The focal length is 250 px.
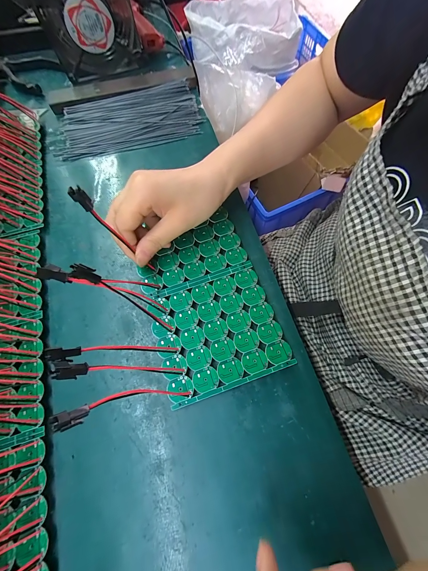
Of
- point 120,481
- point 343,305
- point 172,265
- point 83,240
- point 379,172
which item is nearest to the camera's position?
point 379,172

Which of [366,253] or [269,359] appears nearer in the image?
[366,253]

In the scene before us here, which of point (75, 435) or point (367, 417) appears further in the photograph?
point (367, 417)

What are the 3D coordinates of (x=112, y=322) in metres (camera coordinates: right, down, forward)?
(-0.098, 0.036, 0.242)

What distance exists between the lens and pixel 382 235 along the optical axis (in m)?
0.18

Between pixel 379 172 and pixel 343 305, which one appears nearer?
pixel 379 172

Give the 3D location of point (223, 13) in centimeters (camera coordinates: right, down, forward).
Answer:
(3.8, -110.5, 100.8)

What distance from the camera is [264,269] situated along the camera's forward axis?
25.6cm

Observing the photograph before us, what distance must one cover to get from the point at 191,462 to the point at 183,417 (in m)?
0.03

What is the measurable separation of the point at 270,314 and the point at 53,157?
0.34 m

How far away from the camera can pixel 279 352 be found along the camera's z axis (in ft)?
0.71

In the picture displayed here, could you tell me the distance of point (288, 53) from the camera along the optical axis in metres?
0.94

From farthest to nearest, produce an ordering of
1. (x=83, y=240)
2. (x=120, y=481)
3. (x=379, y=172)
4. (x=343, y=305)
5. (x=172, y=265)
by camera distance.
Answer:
(x=83, y=240) → (x=172, y=265) → (x=343, y=305) → (x=120, y=481) → (x=379, y=172)

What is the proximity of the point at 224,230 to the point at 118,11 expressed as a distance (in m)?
0.43

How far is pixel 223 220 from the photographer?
0.27 m

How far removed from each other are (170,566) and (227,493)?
0.06 m

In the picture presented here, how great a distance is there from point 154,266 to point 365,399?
27.8 cm

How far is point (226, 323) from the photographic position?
0.23m

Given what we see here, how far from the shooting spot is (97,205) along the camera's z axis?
297 mm

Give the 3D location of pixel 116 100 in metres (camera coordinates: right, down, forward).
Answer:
(-0.136, -0.260, 0.350)

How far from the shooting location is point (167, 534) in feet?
0.59

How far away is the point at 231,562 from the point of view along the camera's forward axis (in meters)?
0.17

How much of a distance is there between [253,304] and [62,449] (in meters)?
0.20
